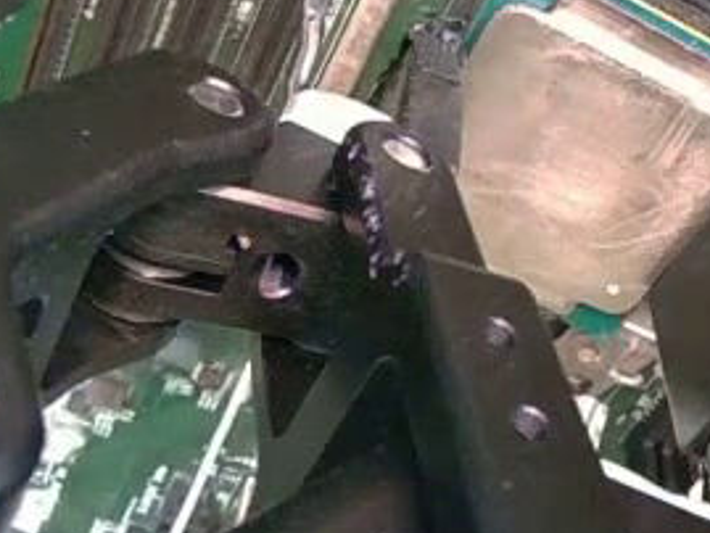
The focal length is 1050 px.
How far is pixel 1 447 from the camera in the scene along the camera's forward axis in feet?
0.210

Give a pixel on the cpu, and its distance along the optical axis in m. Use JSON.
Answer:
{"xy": [600, 141], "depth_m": 0.140}

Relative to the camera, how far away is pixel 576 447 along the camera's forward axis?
0.077 metres

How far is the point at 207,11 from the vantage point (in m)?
0.155

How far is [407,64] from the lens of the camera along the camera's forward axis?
5.31 inches

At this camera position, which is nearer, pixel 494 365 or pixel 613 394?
pixel 494 365

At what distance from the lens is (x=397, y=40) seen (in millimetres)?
154

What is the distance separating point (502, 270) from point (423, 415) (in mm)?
77

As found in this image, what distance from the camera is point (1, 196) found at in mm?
82

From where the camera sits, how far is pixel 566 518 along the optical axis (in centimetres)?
7.1

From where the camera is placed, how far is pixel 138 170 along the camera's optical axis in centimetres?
9.2

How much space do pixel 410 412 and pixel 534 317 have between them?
0.015 metres

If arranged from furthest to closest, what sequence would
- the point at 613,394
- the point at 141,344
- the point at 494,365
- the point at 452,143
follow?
the point at 613,394
the point at 452,143
the point at 141,344
the point at 494,365

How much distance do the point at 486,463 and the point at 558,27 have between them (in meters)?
0.076

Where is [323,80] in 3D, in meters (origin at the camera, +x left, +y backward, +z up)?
(0.004, -0.160, 0.028)

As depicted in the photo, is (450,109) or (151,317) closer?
(151,317)

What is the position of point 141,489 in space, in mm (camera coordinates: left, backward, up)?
(43, -224, -45)

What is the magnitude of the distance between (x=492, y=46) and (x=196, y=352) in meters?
0.091
